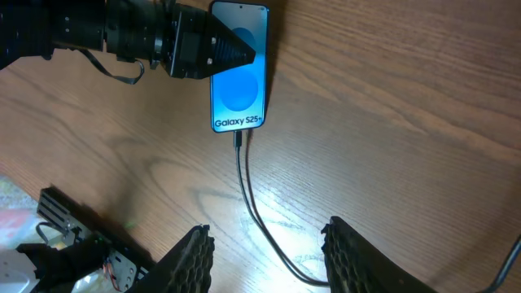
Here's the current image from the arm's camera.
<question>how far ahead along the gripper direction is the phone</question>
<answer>274 mm</answer>
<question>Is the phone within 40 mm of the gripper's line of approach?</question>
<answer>yes</answer>
